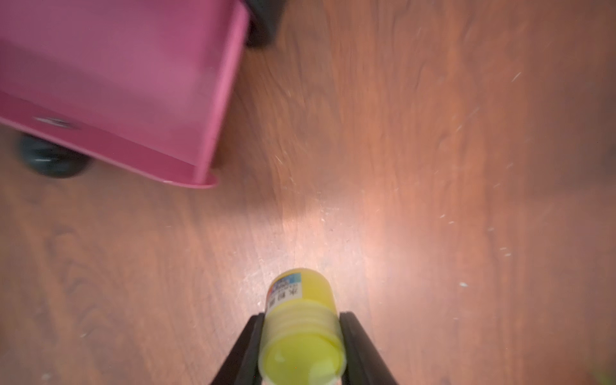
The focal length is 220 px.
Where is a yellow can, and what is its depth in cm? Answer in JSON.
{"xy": [302, 357], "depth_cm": 6.6}
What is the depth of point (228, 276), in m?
0.18
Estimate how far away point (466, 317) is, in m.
0.20
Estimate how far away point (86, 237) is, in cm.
16.3
